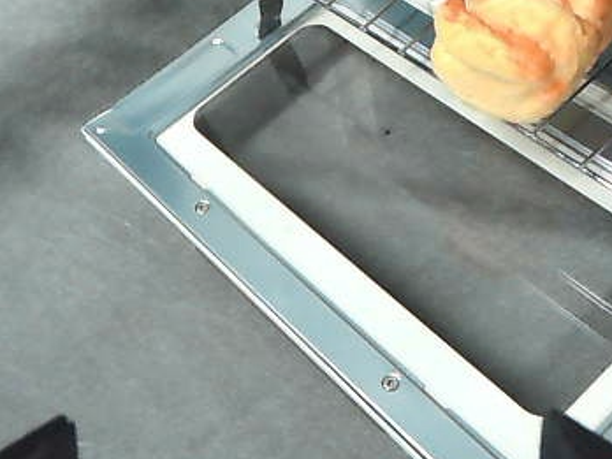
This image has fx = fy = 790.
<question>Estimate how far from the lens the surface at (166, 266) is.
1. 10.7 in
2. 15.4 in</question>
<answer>2. 15.4 in</answer>
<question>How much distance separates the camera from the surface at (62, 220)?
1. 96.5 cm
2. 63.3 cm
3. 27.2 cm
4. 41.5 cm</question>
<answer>4. 41.5 cm</answer>
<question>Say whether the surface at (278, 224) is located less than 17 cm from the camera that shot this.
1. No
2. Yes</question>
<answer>1. No</answer>
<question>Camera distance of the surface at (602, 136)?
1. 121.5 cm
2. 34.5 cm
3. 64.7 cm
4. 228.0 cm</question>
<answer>2. 34.5 cm</answer>
